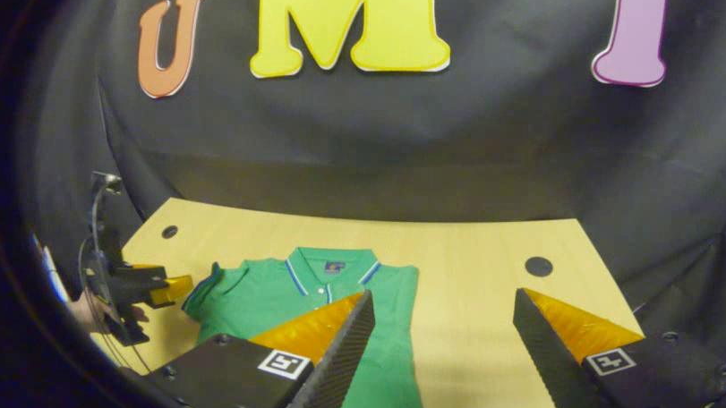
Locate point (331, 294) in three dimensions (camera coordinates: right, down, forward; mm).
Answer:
(-61, 174, 468)

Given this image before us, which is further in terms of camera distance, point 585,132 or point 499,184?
point 499,184

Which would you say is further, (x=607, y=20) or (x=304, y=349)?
(x=607, y=20)

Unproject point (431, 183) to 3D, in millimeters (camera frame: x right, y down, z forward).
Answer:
(124, -41, 512)

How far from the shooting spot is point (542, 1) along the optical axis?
0.788ft

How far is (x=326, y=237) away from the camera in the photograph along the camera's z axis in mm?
608

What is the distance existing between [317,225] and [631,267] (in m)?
0.784

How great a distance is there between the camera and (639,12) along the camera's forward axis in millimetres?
169

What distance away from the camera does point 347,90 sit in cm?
42.1

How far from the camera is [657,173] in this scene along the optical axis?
334mm

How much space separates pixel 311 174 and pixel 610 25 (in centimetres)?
59.7

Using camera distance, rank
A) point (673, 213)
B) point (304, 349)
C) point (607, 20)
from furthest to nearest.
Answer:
1. point (673, 213)
2. point (607, 20)
3. point (304, 349)

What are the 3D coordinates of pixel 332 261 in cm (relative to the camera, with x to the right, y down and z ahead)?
(-6.2, 12.5, 54.1)

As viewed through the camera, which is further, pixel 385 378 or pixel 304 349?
pixel 385 378

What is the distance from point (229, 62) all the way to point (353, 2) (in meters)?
0.273

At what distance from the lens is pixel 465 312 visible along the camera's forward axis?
16.00 inches

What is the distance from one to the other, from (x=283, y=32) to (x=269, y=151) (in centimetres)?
25.0

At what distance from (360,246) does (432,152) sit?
0.259 metres

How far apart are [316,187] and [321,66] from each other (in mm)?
268

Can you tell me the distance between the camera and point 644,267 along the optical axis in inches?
17.27

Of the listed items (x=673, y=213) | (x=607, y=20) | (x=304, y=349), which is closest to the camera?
(x=304, y=349)

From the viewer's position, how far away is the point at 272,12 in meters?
0.369

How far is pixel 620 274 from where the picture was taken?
1.618ft
